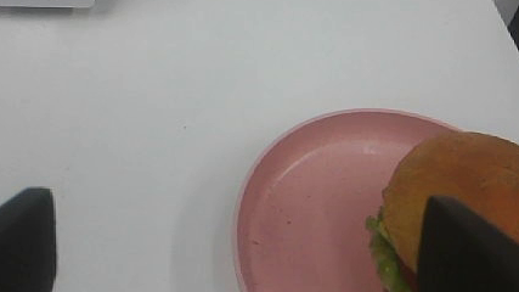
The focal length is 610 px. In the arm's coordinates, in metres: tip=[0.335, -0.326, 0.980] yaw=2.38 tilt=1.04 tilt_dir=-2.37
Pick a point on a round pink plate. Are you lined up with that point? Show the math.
Round pink plate: at (305, 246)
Going straight down, the gripper lands: below the image
Gap right in the image ≈ 0.057 m
Gap up in the image ≈ 0.098 m
Image right, in the arm's axes = (cos(yaw), sin(yaw)) = (cos(2.38), sin(2.38)) = (-0.724, 0.690)
Image up, in the arm's axes = (-sin(yaw), cos(yaw)) = (-0.690, -0.724)
Move = gap right × image right + gap up × image up = 0.057 × (-0.724, 0.690) + 0.098 × (-0.690, -0.724) = (-0.109, -0.032) m
New position = tip + move = (0.335, -0.326) + (-0.109, -0.032) = (0.226, -0.358) m
Length of the move = √((-0.109)² + (-0.032)²) = 0.114 m
Lined up (within 0.02 m)? 0.114 ≥ 0.02, so no
